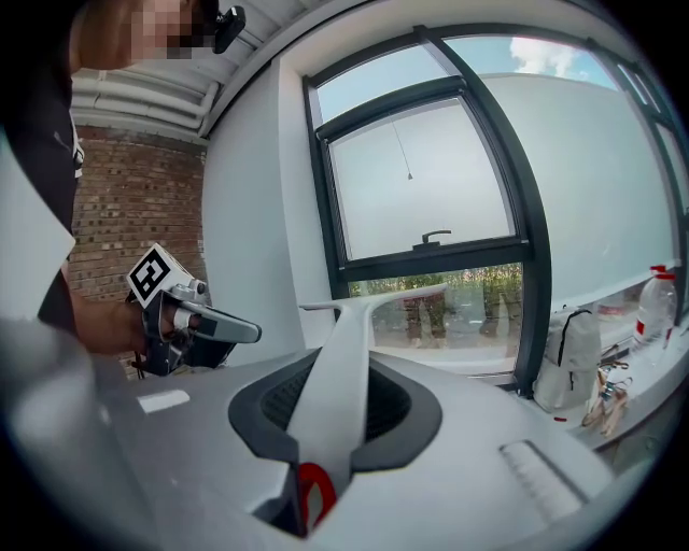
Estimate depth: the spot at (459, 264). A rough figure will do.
0.58 m.
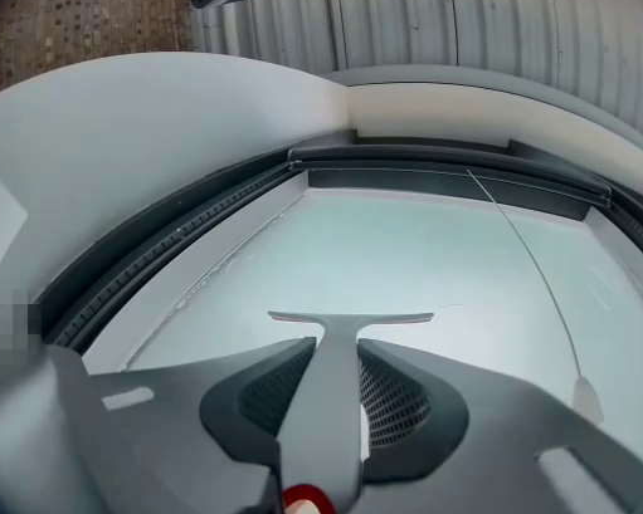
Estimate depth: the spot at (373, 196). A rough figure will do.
0.44 m.
